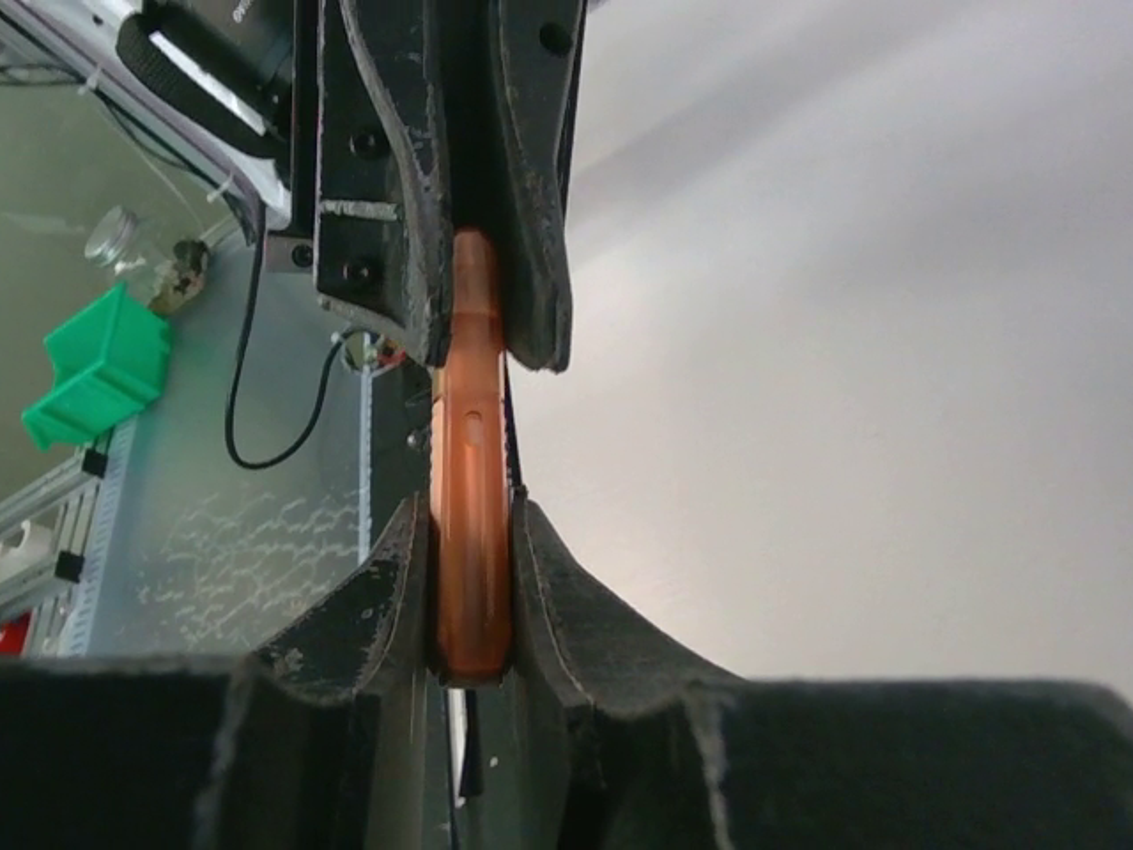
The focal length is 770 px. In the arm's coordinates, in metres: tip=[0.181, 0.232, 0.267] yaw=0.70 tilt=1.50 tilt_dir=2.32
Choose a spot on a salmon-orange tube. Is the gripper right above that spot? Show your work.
Salmon-orange tube: at (468, 434)
Going straight down, the gripper lands at: (813, 737)
Error right in the image: about 0.015 m (as if seen from straight overhead; perspective puts the point's pixel left of the landing spot)
Error up in the image: about 0.001 m
Image right, in the arm's axes = (cos(yaw), sin(yaw)) = (cos(0.70), sin(0.70)) = (0.765, 0.644)
Image up, in the arm's axes = (-sin(yaw), cos(yaw)) = (-0.644, 0.765)
Move = error right * image right + error up * image up = 0.015 * (0.765, 0.644) + 0.001 * (-0.644, 0.765) = (0.011, 0.010) m
New position = tip + move = (0.181, 0.232) + (0.011, 0.010) = (0.192, 0.242) m
Distance to move = sqrt(0.011^2 + 0.010^2) = 0.015 m
Lined up (within 0.02 m)? 0.015 < 0.02, so yes
